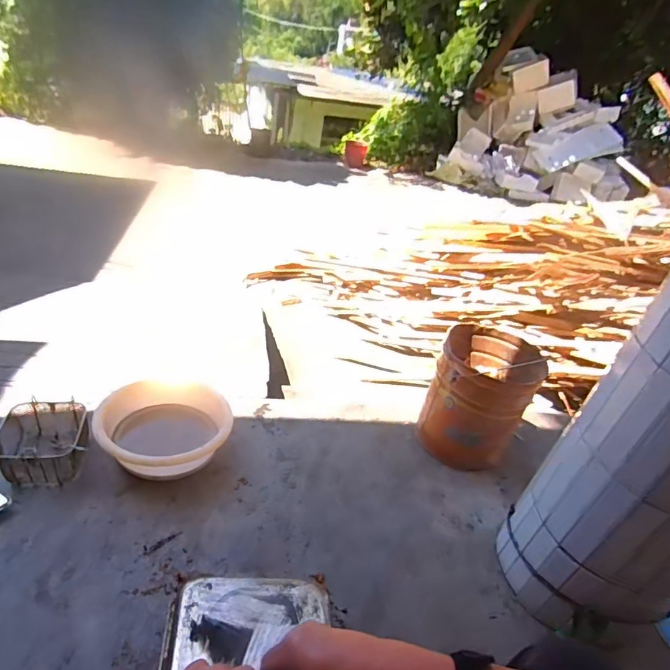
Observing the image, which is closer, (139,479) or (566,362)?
(139,479)

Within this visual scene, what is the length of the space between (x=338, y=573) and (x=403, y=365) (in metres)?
1.699

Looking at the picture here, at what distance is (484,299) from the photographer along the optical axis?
265.2cm

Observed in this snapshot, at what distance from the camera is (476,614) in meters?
0.996

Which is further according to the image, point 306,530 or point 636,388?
point 306,530

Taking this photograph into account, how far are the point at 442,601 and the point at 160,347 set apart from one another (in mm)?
1575

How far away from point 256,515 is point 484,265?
80.83 inches

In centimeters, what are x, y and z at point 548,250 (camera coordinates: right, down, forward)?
(106.4, -40.0, 254.6)

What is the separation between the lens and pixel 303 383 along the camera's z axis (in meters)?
2.385

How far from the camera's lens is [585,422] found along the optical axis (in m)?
0.925

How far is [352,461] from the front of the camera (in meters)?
1.375

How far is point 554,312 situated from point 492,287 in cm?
35.1

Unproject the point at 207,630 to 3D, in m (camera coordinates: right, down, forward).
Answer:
(-0.226, 0.523, 0.741)

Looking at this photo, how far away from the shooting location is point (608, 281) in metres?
2.358

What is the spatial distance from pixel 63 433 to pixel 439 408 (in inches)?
44.60

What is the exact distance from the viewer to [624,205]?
2.556 m

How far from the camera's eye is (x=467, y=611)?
3.284 ft

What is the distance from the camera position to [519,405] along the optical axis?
4.325 ft

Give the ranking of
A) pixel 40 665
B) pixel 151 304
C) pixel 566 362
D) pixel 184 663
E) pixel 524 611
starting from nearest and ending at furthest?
pixel 184 663 → pixel 40 665 → pixel 524 611 → pixel 566 362 → pixel 151 304

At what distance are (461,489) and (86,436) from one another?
43.12 inches

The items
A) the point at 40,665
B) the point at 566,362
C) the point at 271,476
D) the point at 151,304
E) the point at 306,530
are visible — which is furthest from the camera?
the point at 151,304

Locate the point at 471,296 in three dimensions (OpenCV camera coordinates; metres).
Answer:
(0.729, -0.181, 2.659)

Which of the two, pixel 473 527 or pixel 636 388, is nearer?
pixel 636 388
